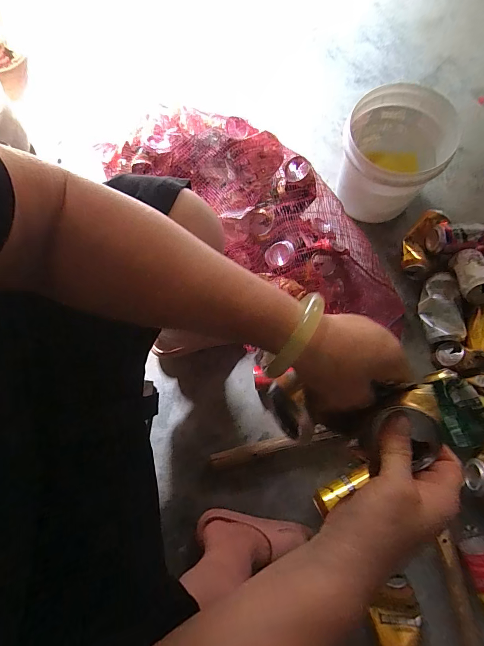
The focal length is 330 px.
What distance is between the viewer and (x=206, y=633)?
211 mm

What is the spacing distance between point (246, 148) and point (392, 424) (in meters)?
0.658

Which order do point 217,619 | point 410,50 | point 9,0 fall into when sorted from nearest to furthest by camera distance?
point 217,619
point 410,50
point 9,0

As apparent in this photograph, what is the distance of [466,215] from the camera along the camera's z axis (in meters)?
0.880

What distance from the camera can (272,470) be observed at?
713 millimetres

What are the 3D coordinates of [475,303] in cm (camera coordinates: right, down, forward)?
(51.2, -4.3, 71.5)

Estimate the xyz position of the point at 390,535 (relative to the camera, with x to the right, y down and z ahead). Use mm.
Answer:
(95, 135, 207)

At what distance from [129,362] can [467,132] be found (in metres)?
1.144

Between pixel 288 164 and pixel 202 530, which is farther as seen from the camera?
pixel 288 164

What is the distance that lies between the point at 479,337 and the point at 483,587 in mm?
477

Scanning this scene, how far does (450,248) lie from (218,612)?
84.3 centimetres

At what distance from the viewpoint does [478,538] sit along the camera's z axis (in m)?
0.648

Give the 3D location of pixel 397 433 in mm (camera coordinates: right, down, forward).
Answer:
(118, 83, 246)

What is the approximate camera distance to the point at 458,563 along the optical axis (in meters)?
0.619

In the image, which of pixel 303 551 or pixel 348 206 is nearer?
pixel 303 551

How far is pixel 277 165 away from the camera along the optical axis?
74.8 cm

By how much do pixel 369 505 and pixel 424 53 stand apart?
52.60 inches

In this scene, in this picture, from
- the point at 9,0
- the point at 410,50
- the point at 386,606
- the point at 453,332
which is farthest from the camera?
the point at 9,0

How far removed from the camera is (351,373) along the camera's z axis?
0.232 m

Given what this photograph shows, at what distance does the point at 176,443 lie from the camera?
0.734 m

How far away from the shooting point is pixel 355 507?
225 mm

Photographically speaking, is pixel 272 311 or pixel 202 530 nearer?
pixel 272 311

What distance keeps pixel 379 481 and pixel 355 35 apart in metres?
1.342
